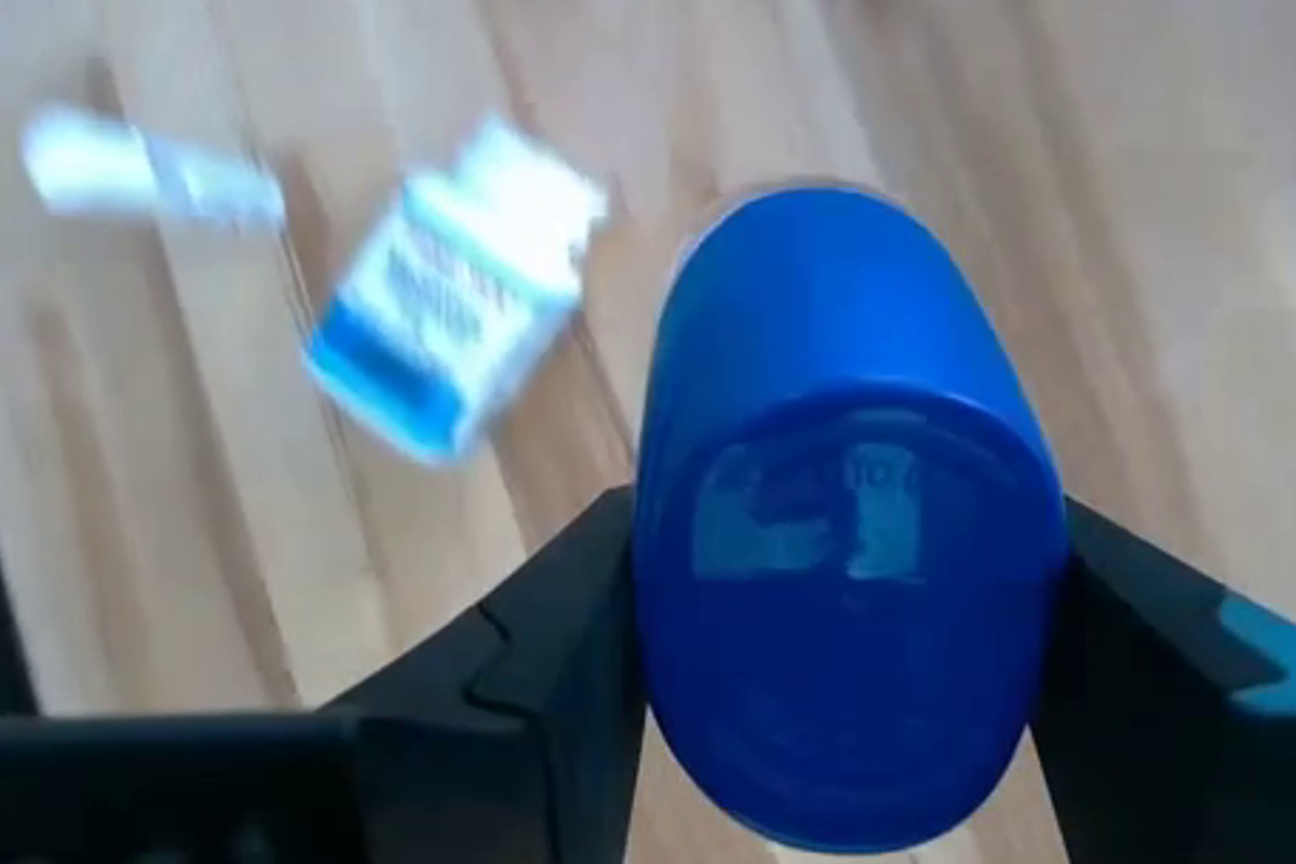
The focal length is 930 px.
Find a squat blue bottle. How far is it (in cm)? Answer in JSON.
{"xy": [848, 515], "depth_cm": 8.0}
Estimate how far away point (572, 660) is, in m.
0.068
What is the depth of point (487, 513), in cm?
27.5
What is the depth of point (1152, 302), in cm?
24.2
